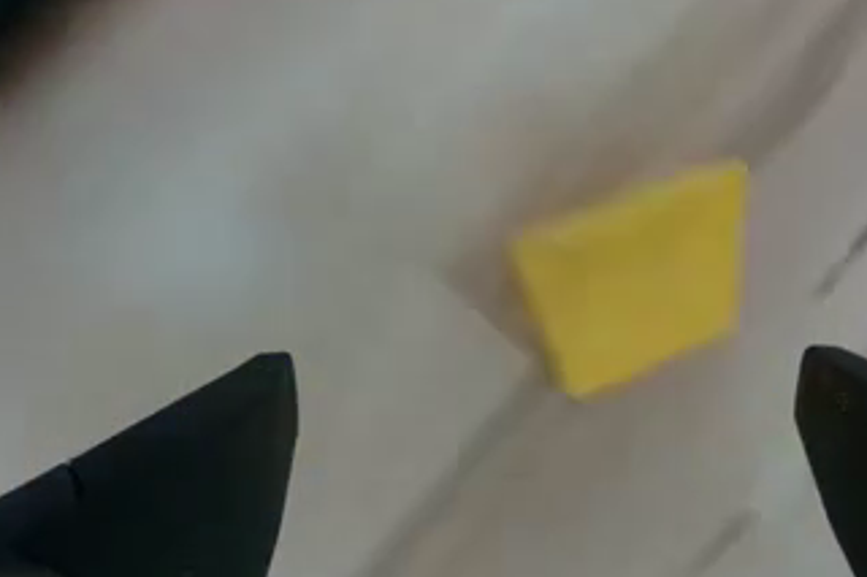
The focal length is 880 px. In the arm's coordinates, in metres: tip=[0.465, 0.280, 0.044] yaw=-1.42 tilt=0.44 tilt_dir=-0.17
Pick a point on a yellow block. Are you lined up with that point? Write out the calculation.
Yellow block: pixel (629, 266)
Where the gripper would land: (496, 369)
Gap right in the image ≈ 0.017 m
Gap up in the image ≈ 0.017 m
Image right, in the arm's axes = (cos(yaw), sin(yaw)) = (cos(-1.42), sin(-1.42)) = (0.150, -0.989)
Image up, in the arm's axes = (-sin(yaw), cos(yaw)) = (0.989, 0.150)
Move = gap right × image right + gap up × image up = 0.017 × (0.150, -0.989) + 0.017 × (0.989, 0.150) = (0.019, -0.014) m
Target = tip + move = (0.465, 0.280) + (0.019, -0.014) = (0.484, 0.266) m
Distance to move = √(0.019² + (-0.014)²) = 0.024 m
Lined up (within 0.02 m)? 0.024 ≥ 0.02, so no
